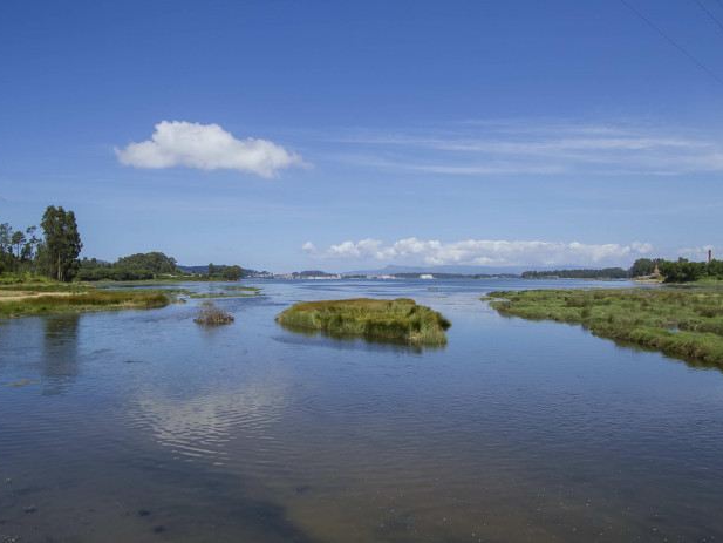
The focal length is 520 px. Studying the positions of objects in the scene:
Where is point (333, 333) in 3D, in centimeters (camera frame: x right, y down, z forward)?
(-200, 446, 3726)

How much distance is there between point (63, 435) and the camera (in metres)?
14.3

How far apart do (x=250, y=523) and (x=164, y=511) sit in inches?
69.4

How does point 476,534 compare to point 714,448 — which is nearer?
point 476,534

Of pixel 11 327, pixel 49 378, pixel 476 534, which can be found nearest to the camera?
pixel 476 534

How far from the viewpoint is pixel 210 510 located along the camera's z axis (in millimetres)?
9856

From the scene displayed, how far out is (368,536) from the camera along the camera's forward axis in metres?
8.89

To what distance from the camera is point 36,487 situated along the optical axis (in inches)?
428

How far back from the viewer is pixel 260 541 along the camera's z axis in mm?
8765

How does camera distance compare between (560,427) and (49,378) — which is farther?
(49,378)

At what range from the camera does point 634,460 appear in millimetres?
12612

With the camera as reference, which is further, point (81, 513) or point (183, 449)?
point (183, 449)

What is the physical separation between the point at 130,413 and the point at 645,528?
14341 millimetres

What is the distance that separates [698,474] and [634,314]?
34273 millimetres

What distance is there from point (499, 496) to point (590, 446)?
14.8 ft

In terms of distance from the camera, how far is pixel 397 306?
4395cm

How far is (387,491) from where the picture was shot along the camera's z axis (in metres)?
10.7

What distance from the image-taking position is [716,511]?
32.8 feet

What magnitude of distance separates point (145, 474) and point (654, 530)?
10288mm

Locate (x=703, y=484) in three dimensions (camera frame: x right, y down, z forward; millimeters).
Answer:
(7475, 4663, 11214)

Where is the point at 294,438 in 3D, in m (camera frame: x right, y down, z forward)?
(-1.81, 4.52, 14.14)

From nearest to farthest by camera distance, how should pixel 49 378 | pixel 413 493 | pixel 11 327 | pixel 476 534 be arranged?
pixel 476 534 → pixel 413 493 → pixel 49 378 → pixel 11 327

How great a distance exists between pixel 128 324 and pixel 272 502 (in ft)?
124
